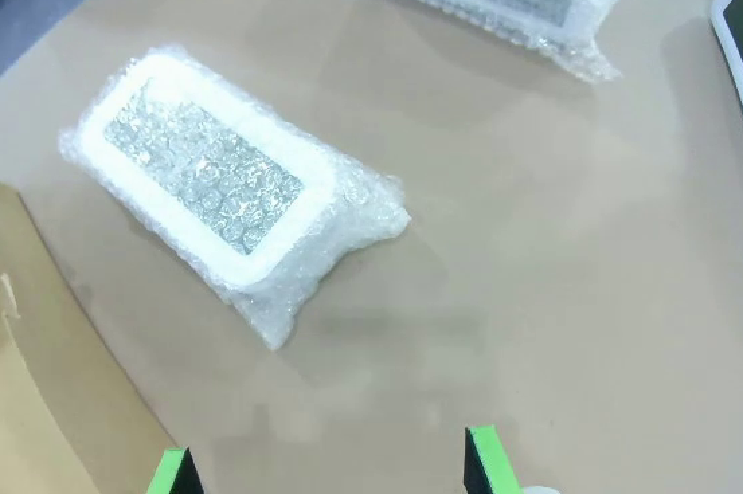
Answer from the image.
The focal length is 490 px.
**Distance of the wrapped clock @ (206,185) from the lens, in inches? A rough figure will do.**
~8 inches

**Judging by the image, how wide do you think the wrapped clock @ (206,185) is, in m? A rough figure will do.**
~0.08 metres

